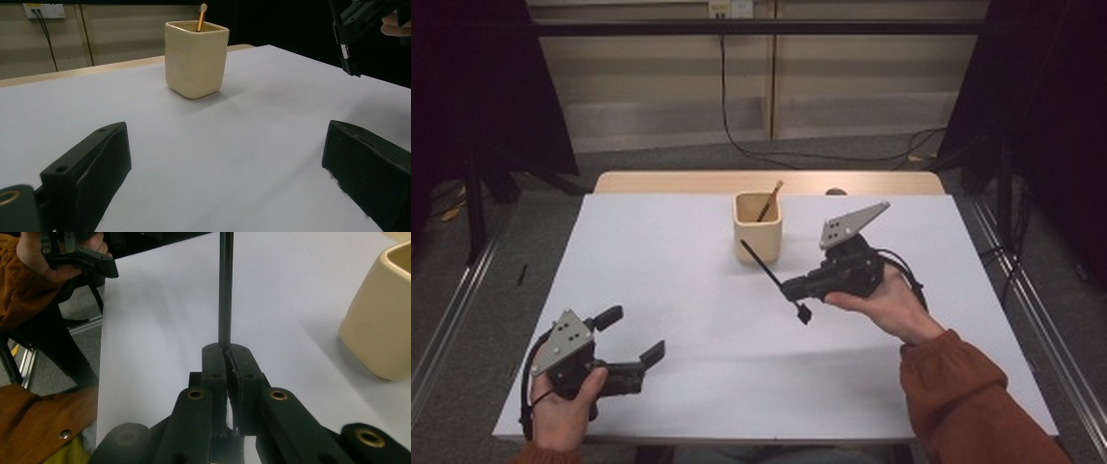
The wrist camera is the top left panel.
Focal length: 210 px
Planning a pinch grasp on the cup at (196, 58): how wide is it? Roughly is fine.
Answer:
approx. 10 cm
